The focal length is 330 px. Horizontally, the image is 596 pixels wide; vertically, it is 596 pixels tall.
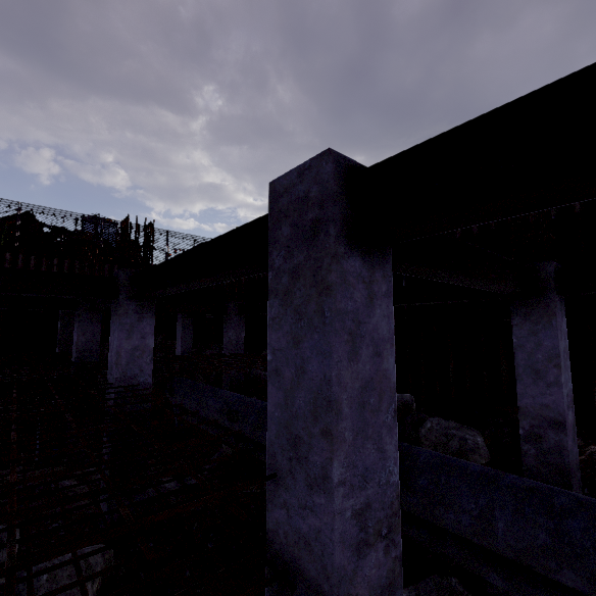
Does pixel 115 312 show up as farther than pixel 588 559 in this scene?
Yes

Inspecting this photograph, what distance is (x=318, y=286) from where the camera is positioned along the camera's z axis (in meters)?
1.90

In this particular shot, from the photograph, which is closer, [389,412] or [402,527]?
[389,412]

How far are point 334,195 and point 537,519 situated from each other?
3.09m

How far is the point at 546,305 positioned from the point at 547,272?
1.69 ft

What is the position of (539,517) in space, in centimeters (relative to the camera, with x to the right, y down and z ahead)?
(197, 179, 273)

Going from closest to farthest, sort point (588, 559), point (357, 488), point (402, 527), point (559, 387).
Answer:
point (357, 488), point (588, 559), point (402, 527), point (559, 387)

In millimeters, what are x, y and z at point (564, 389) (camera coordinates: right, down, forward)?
(4042, 1375, 5050)

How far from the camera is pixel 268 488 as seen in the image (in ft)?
7.05

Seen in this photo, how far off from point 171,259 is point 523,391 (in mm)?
5751

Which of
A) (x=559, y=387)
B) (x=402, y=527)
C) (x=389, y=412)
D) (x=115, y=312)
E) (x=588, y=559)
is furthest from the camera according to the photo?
(x=115, y=312)

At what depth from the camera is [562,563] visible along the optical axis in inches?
101

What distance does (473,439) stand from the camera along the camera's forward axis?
682cm

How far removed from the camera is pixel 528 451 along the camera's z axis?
5.28 meters

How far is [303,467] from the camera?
1.91 meters

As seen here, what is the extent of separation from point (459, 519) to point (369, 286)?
8.67ft

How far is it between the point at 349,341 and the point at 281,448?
0.83 metres

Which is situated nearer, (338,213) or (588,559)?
(338,213)

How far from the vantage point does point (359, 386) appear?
1927 millimetres

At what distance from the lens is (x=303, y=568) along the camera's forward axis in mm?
1867

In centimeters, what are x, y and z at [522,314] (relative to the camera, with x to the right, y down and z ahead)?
(367, 27, 543)

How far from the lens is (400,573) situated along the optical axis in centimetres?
205

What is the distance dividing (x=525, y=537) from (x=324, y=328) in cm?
264
